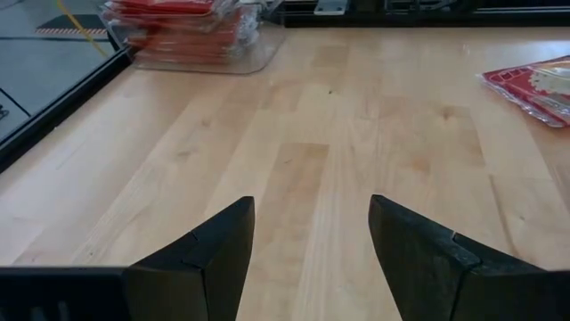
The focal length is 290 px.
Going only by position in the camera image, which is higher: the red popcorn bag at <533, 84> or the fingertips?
the red popcorn bag at <533, 84>
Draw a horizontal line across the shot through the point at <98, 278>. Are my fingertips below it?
no
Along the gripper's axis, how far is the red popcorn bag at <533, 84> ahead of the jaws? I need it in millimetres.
214
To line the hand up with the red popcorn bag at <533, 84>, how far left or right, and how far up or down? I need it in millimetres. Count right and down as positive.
+246, -31
